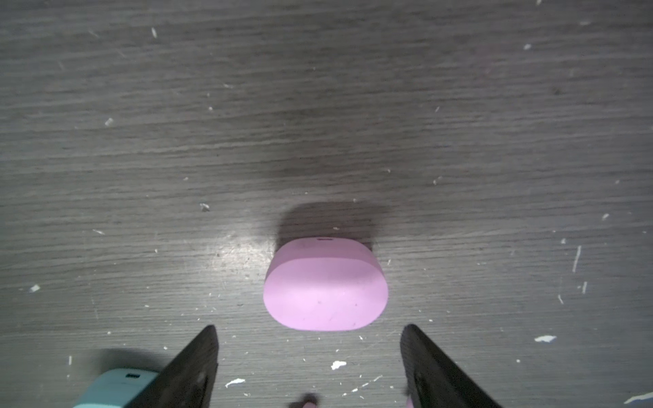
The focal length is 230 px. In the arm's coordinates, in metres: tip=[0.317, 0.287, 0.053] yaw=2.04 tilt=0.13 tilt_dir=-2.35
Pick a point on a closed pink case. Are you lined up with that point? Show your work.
Closed pink case: pixel (325, 286)
Where the gripper would land: (317, 312)
Error right in the picture: about 0.004 m
Error up in the picture: about 0.012 m
Picture right, in the arm's axes = (cos(yaw), sin(yaw)) = (cos(2.04), sin(2.04)) = (-0.452, 0.892)
Picture up, in the arm's axes = (-sin(yaw), cos(yaw)) = (-0.892, -0.452)
Move = error right * picture right + error up * picture up = 0.004 * (-0.452, 0.892) + 0.012 * (-0.892, -0.452) = (-0.013, -0.002) m
New position = tip + move = (0.317, 0.287) + (-0.013, -0.002) = (0.304, 0.285) m
Length of the move = sqrt((-0.013)^2 + (-0.002)^2) = 0.013 m
Lined up (within 0.02 m)? 0.013 < 0.02, so yes
